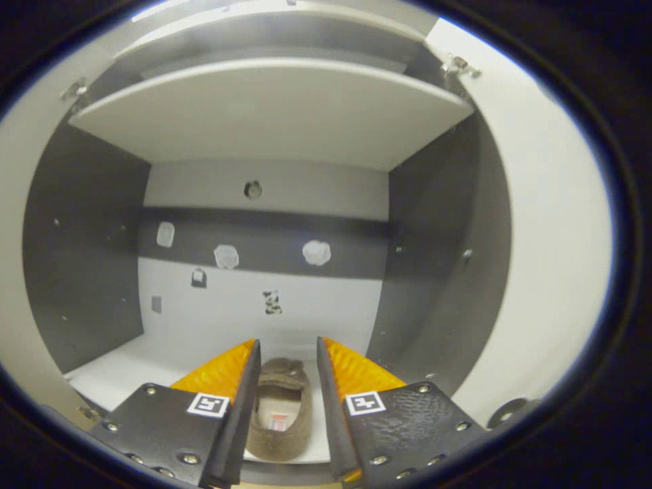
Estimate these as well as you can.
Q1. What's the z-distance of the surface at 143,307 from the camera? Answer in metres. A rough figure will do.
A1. 0.32

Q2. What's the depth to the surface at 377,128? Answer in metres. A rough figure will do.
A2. 0.24

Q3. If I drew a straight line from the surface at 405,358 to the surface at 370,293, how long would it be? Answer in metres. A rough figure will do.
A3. 0.16

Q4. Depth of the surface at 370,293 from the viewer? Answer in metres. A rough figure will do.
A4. 0.40

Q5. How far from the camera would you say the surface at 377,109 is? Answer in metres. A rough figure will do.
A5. 0.19

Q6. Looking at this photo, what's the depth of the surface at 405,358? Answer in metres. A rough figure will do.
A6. 0.26

